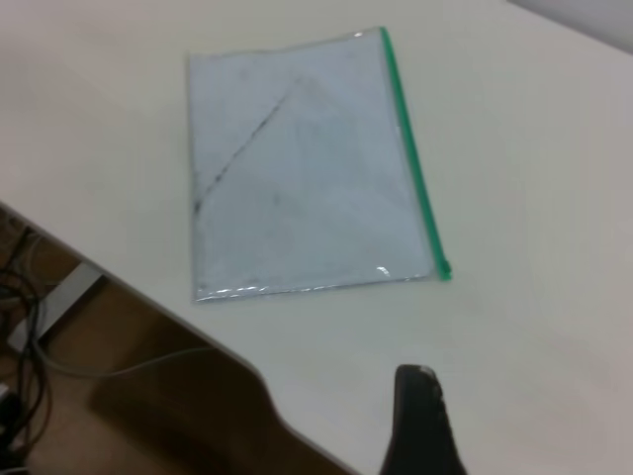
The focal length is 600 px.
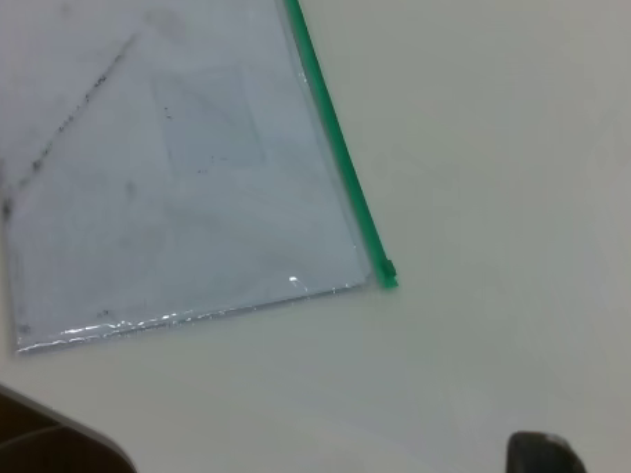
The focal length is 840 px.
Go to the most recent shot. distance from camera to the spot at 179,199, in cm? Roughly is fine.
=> 54
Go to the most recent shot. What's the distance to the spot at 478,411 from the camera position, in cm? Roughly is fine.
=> 49
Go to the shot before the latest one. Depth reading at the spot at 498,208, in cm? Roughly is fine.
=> 59
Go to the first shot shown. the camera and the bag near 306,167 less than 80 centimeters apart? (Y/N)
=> Y.
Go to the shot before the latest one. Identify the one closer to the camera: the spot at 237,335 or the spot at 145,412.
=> spot at 237,335
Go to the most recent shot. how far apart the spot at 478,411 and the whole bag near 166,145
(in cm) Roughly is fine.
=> 26
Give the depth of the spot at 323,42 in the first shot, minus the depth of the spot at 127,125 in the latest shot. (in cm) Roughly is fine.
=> 12
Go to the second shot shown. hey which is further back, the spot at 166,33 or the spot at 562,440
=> spot at 166,33
